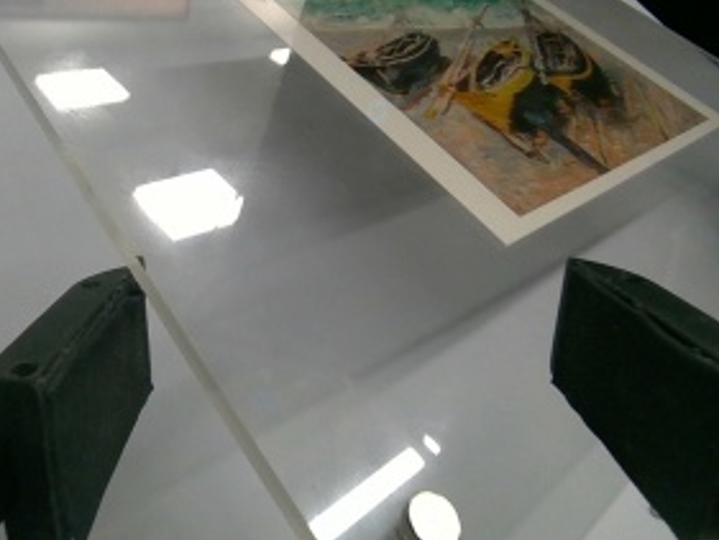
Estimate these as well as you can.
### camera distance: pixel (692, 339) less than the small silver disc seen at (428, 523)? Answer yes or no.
Yes.

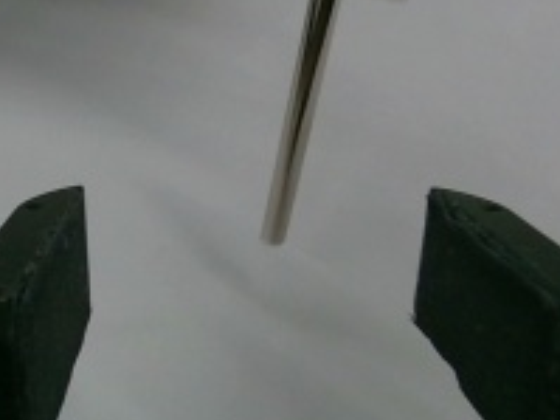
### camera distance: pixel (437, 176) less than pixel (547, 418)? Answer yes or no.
No.

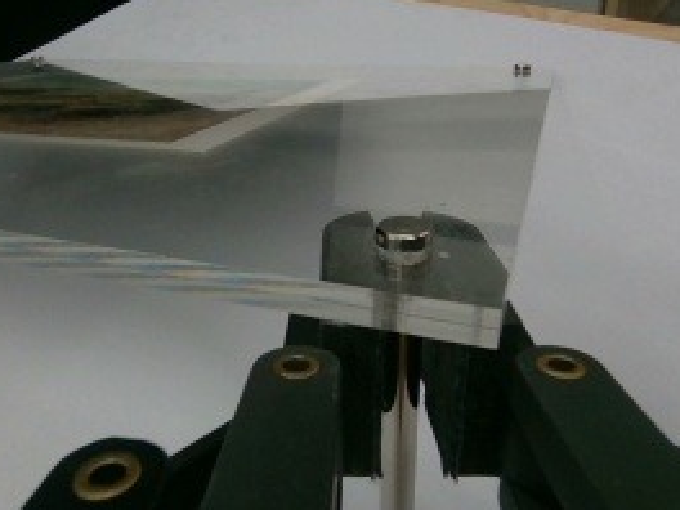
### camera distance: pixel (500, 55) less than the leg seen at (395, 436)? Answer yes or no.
No.

